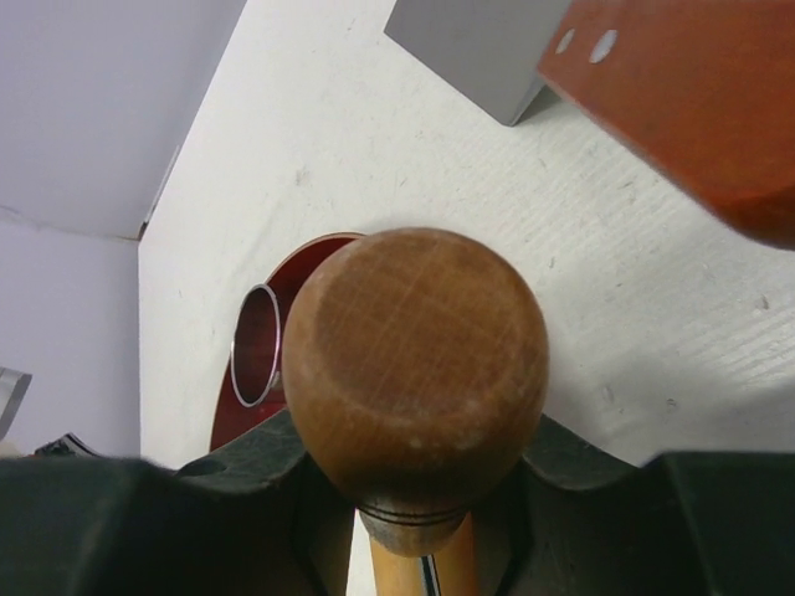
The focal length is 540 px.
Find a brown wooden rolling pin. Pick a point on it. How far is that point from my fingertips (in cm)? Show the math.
Where the fingertips would meet: at (415, 363), depth ≈ 14.9 cm
Brown wooden rolling pin: at (414, 359), depth ≈ 6.5 cm
Forward = object depth − fingertip depth = 6.5 − 14.9 = -8.4 cm
Right of the fingertips ≈ 0.2 cm
Down from the fingertips ≈ -1.1 cm
Distance = √(forward² + right² + down²) = √((-8.4)² + 0.2² + (-1.1)²) = 8.5 cm
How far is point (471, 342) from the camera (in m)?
0.065
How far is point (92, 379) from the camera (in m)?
0.724
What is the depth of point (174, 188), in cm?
68.1
